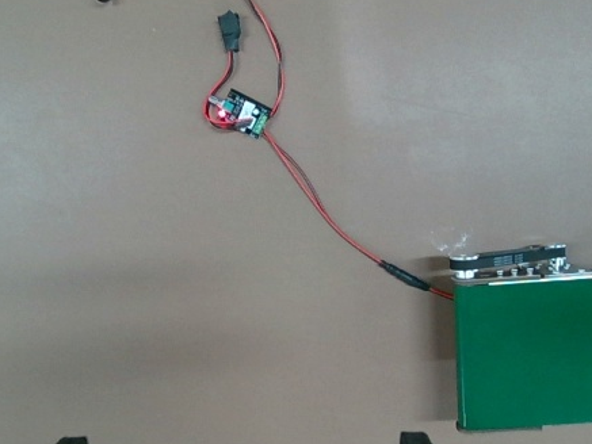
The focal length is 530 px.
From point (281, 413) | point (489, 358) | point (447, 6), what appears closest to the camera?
point (489, 358)

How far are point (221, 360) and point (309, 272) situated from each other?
142 millimetres

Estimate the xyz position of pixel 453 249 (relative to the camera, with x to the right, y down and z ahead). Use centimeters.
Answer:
(17.0, 3.1, 57.3)

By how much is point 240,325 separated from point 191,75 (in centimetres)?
27.7

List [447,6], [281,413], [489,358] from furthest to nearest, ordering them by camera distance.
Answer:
[281,413] > [447,6] > [489,358]

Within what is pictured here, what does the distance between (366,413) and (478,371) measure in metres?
0.14

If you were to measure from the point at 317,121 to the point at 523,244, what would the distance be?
0.848 feet

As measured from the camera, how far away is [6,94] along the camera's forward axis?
0.56 meters

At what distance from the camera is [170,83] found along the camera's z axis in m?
0.56

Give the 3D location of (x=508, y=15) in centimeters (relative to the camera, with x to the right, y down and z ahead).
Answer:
(21.7, -21.1, 55.2)

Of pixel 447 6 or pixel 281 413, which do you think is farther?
pixel 281 413

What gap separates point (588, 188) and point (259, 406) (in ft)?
1.41

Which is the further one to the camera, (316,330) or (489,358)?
(316,330)

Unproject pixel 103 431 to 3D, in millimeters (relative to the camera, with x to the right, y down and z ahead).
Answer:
(-226, 246, 595)

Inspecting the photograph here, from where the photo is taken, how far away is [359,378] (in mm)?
586

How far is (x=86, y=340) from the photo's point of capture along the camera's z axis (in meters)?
0.59

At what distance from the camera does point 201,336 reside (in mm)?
585

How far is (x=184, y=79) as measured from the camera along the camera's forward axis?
0.56 meters

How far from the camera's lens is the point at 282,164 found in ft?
1.86

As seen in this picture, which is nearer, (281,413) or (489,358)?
(489,358)

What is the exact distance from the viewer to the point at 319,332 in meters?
0.58

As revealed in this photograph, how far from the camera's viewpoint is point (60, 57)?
0.56 metres

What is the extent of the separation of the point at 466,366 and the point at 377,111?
275 mm
